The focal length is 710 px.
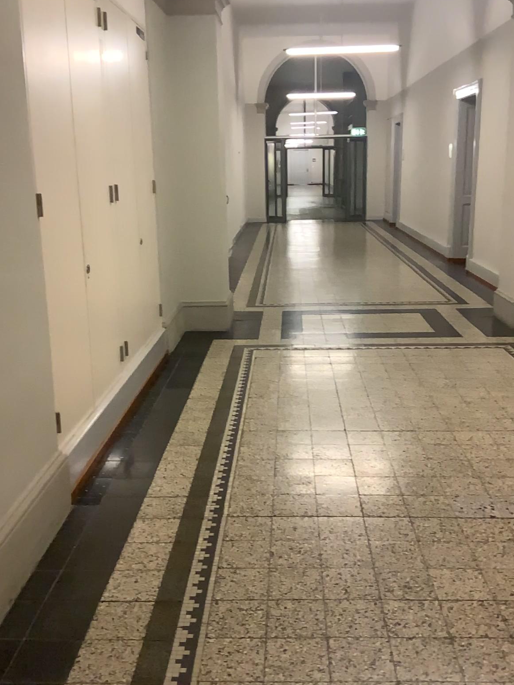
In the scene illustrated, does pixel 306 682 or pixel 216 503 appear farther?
pixel 216 503

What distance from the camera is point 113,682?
7.23 feet

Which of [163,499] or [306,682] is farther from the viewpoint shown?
[163,499]

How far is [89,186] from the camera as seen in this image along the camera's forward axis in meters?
3.75

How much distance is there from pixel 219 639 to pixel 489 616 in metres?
0.91

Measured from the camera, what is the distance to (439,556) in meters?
2.81

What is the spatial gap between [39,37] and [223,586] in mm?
2401

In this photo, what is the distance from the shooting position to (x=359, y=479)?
138 inches

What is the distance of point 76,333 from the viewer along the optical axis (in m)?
3.59

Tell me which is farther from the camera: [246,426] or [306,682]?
[246,426]

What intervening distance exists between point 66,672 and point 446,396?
3063mm

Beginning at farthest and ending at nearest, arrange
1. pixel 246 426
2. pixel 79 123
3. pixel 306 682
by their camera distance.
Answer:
1. pixel 246 426
2. pixel 79 123
3. pixel 306 682

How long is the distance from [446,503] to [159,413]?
1.97m

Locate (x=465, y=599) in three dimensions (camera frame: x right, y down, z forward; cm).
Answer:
(74, 91, 254)

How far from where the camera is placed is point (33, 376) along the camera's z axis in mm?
2887

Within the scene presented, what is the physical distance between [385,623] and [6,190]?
6.62 ft

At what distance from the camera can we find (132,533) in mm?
3049

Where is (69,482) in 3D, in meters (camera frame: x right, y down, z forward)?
(-0.86, 0.64, 3.30)

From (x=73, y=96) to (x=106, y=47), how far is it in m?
0.84

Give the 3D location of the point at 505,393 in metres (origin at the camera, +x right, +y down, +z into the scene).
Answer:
(1.64, 0.33, 4.66)

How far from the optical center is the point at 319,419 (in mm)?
4299

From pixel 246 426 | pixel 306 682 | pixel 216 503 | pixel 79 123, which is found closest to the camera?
pixel 306 682

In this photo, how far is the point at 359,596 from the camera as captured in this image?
2.58m
